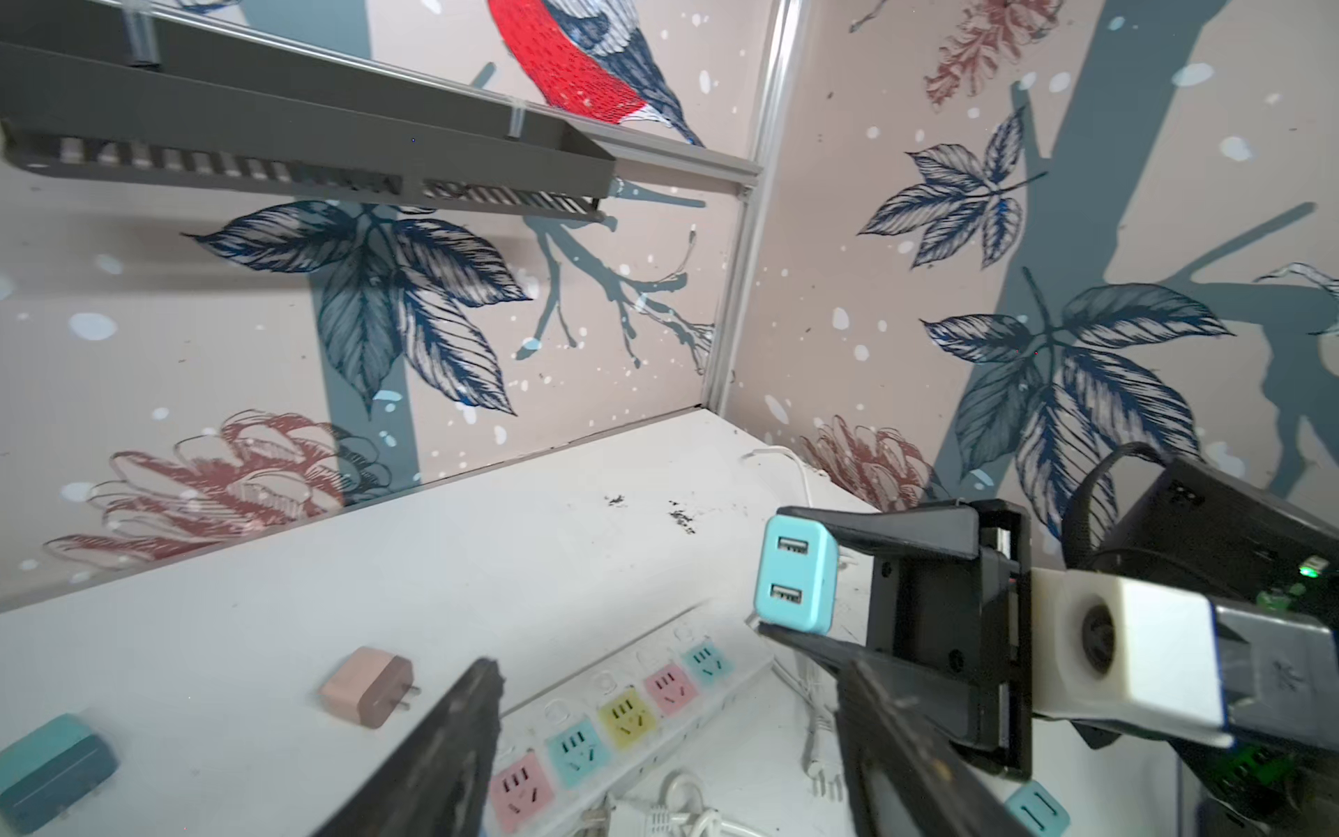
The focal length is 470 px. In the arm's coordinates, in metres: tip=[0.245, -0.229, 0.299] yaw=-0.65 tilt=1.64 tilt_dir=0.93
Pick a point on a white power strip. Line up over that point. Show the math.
White power strip: pixel (583, 739)
Going straight down, the gripper lands: below the picture
Offset right in the picture ≈ -0.020 m
Offset up in the picture ≈ 0.160 m
Picture right, in the arm's axes = (cos(yaw), sin(yaw)) = (cos(-0.65), sin(-0.65)) = (0.796, -0.605)
Picture up, in the arm's axes = (-sin(yaw), cos(yaw)) = (0.605, 0.796)
Move = offset right × picture right + offset up × picture up = -0.020 × (0.796, -0.605) + 0.160 × (0.605, 0.796) = (0.081, 0.139) m
New position = tip + move = (0.245, -0.229) + (0.081, 0.139) = (0.326, -0.090) m
Length of the move = √(0.081² + 0.139²) = 0.161 m
Lined up already (within 0.02 m)? 0.161 ≥ 0.02, so no
